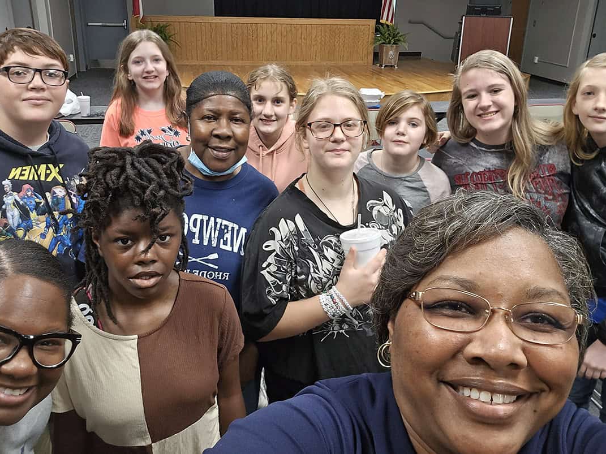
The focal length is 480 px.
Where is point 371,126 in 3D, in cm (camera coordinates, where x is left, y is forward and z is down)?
(-52, 368, -76)

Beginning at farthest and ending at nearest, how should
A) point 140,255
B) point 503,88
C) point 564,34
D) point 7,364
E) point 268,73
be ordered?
point 564,34
point 268,73
point 503,88
point 140,255
point 7,364

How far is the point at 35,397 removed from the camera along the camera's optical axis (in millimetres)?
904

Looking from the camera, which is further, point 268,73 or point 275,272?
point 268,73

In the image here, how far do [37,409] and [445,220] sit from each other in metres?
0.96

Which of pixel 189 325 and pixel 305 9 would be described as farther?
pixel 305 9

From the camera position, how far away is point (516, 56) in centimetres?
1380

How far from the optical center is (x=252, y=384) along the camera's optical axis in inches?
72.6

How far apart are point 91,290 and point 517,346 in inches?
40.2

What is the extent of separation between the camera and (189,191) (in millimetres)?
1350

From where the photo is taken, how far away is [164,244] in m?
1.25

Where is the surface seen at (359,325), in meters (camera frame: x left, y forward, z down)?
(-0.18, 1.55, 0.32)

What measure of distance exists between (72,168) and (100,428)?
0.94m

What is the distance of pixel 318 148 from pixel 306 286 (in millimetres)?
466

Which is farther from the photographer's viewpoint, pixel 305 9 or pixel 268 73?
pixel 305 9

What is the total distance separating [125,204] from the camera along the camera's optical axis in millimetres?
1210

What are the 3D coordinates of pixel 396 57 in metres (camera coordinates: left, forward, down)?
(-2.15, 11.14, -3.91)

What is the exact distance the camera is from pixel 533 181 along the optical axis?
2027mm

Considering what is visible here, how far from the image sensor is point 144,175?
1.25 metres

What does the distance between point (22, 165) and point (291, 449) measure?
133 cm

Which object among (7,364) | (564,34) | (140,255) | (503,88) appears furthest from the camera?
(564,34)

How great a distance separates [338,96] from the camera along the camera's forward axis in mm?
1679

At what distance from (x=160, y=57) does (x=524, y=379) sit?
2436 mm
